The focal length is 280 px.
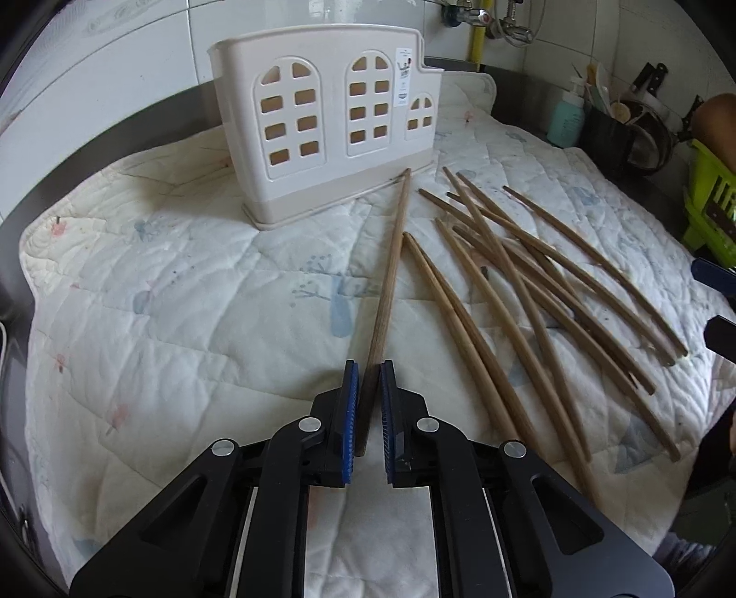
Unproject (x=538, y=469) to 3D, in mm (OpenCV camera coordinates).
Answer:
(44, 45, 54)

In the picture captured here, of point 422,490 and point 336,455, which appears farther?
point 422,490

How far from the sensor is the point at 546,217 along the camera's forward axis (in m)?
0.212

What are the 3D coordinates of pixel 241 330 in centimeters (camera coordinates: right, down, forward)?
(-7.0, 1.8, 14.2)

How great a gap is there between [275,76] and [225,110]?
44 millimetres

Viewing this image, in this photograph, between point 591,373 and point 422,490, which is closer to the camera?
point 422,490

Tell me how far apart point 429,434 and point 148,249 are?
25.3 cm

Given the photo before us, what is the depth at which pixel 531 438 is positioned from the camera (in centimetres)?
10.2

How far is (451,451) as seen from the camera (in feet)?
0.218

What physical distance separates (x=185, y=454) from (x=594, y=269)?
294mm

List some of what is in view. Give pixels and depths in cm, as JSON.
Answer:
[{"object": "holder", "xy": [321, 120], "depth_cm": 16.2}]

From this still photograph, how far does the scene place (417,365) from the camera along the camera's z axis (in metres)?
0.131

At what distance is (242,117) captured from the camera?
13.4 cm

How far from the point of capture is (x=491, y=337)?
0.459 ft

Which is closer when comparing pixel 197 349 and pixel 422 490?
pixel 422 490

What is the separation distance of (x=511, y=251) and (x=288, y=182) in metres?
0.162

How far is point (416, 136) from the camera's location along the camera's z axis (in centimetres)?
22.6

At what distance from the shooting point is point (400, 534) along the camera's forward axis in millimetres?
82
